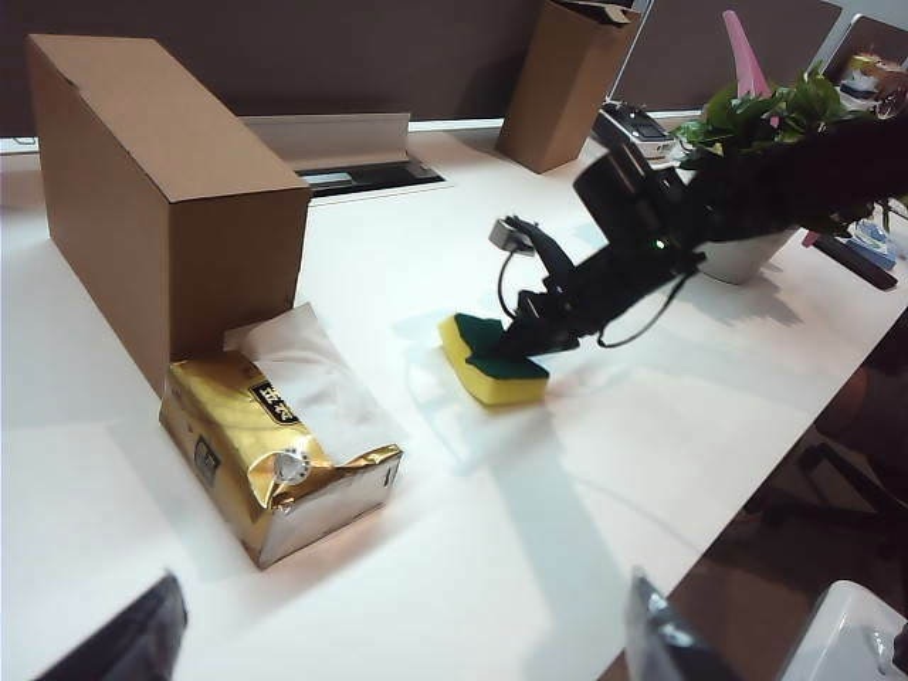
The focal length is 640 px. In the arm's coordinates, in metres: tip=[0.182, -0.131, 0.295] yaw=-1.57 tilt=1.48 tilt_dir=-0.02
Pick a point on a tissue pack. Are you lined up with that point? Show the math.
Tissue pack: at (278, 490)
Spot straight below the gripper: below the image
Offset right in the image ~ -0.050 m
Offset up in the image ~ 0.200 m
Image right, in the arm's axes = (cos(yaw), sin(yaw)) = (cos(-1.57), sin(-1.57)) = (0.001, -1.000)
Image up, in the arm's axes = (-sin(yaw), cos(yaw)) = (1.000, 0.001)
Move = offset right * image right + offset up * image up = -0.050 * (0.001, -1.000) + 0.200 * (1.000, 0.001) = (0.200, 0.050) m
Goal = tip + move = (0.182, -0.131) + (0.200, 0.050) = (0.382, -0.081) m
Length of the move = sqrt(0.200**2 + 0.050**2) = 0.206 m
Lined up (within 0.02 m)? 0.206 >= 0.02, so no
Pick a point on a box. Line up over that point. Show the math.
Box: at (178, 213)
Spot straight below the gripper: below the image
Offset right in the image ~ -0.136 m
Offset up in the image ~ 0.281 m
Image right, in the arm's axes = (cos(yaw), sin(yaw)) = (cos(-1.57), sin(-1.57)) = (0.001, -1.000)
Image up, in the arm's axes = (-sin(yaw), cos(yaw)) = (1.000, 0.001)
Move = offset right * image right + offset up * image up = -0.136 * (0.001, -1.000) + 0.281 * (1.000, 0.001) = (0.281, 0.136) m
Goal = tip + move = (0.182, -0.131) + (0.281, 0.136) = (0.463, 0.005) m
Length of the move = sqrt(0.281**2 + 0.136**2) = 0.312 m
Already lined up (within 0.02 m)? 0.312 >= 0.02, so no
